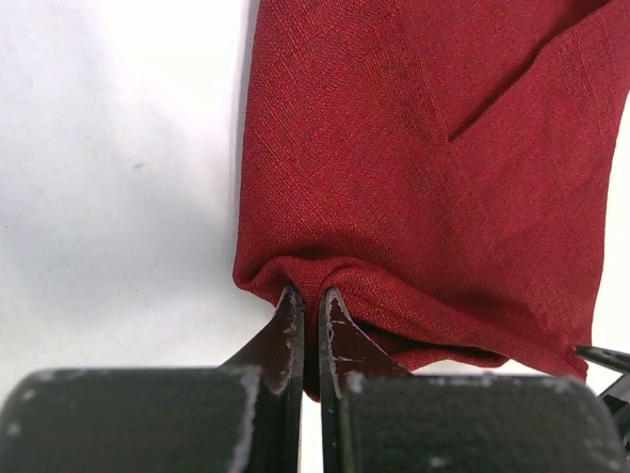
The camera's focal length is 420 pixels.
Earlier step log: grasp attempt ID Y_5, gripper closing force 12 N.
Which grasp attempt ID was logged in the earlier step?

The logged grasp attempt ID was Y_5.

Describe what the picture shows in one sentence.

A black two-fingered gripper pinches the edge of a dark red piece of fabric on a white surface, with another dark tool tip touching the fabric at the right edge.

Find the depth of the napkin at pixel [433, 148]. A rough figure will do.

18 cm

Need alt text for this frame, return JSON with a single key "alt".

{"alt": "Wrist camera view of black gripper fingers pinching the edge of a dark red cloth over a white surface"}

Please report the distance between the lens and the surface at [348, 117]. A rough figure will do.

16 cm

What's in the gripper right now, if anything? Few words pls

dark red fabric

